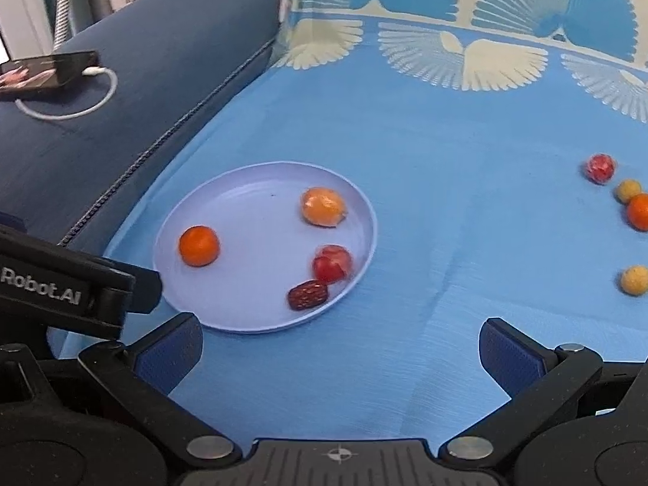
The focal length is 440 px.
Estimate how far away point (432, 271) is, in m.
0.363
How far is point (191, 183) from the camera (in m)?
0.461
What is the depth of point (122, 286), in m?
0.107
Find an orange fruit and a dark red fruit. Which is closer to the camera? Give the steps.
Orange fruit: at (198, 245), depth ≈ 37.0 cm
Dark red fruit: at (307, 295), depth ≈ 33.6 cm
Compare the depths: 33.6 < 37.0
Closer to the camera: dark red fruit
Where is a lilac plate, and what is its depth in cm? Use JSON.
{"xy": [251, 205], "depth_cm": 43.2}
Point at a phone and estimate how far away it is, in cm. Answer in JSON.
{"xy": [28, 77], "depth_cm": 35.6}
